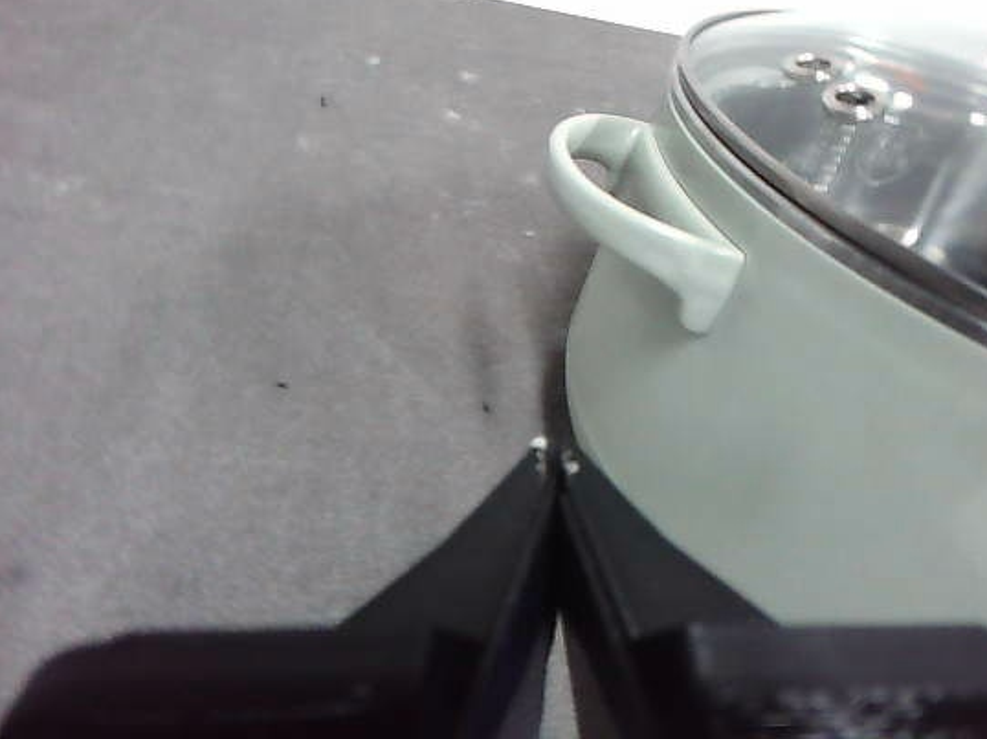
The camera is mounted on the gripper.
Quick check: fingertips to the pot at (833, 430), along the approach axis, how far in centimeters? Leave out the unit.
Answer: 5.4
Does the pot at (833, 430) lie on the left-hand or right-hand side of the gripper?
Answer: right
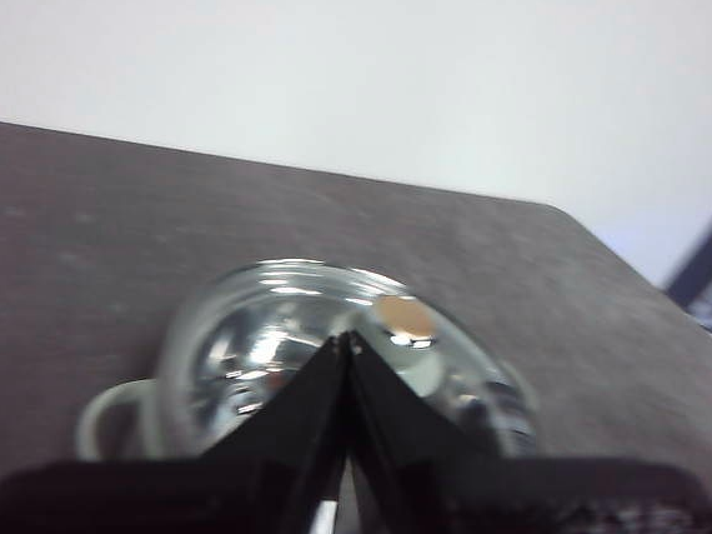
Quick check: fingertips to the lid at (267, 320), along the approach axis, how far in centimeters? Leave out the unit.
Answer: 21.6
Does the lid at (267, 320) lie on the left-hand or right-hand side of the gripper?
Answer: left
